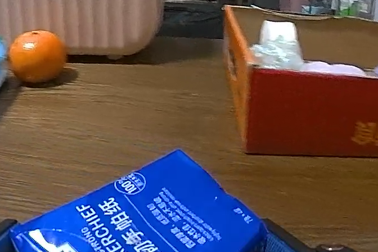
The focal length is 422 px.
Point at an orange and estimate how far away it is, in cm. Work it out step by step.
Pixel: (37, 48)
Edges: (34, 30), (40, 84)
Size in pixels = sqrt((40 - 34)**2 + (84 - 30)**2) = 54 px
Physical size ~ 6.1 cm
Depth = focal length * physical size / size in pixels = 422 * 6.1 / 54 = 47.7 cm
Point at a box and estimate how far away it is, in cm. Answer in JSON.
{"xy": [355, 124], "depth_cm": 29.5}
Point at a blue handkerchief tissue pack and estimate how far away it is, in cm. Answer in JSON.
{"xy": [141, 242], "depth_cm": 12.8}
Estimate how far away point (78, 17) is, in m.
0.488
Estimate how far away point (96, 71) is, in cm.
48.9
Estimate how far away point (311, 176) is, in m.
0.290
